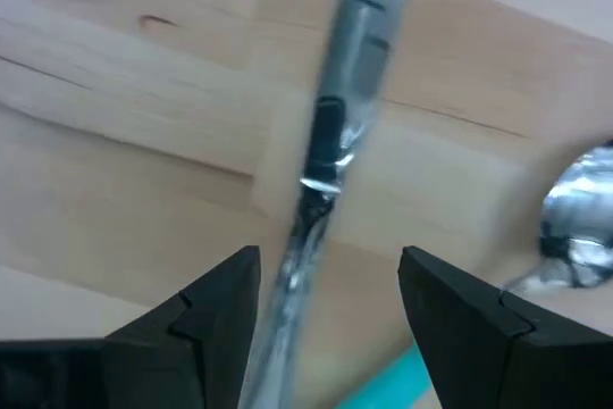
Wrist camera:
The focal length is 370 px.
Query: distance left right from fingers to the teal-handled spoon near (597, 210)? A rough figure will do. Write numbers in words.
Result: four inches to the right
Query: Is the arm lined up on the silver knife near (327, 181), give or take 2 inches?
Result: yes
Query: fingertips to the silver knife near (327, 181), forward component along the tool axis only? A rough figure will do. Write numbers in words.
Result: one inch
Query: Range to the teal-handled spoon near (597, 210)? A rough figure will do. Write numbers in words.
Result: five inches
